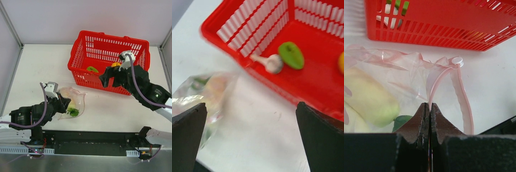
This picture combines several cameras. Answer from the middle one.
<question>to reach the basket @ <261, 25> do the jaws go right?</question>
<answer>yes</answer>
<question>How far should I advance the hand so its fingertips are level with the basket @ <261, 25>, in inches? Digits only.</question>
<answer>13.3</answer>
